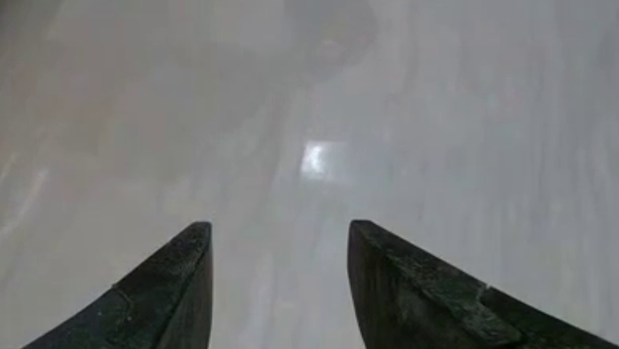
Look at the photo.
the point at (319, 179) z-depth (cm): 22.4
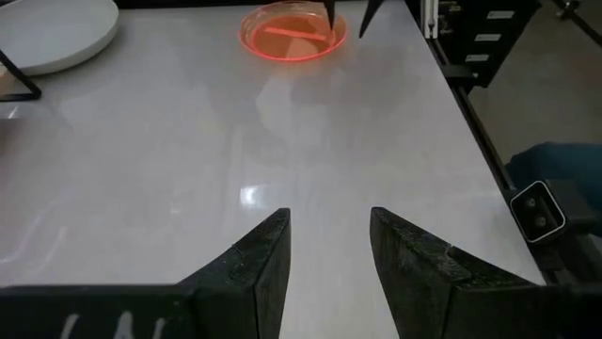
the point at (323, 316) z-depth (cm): 23.0
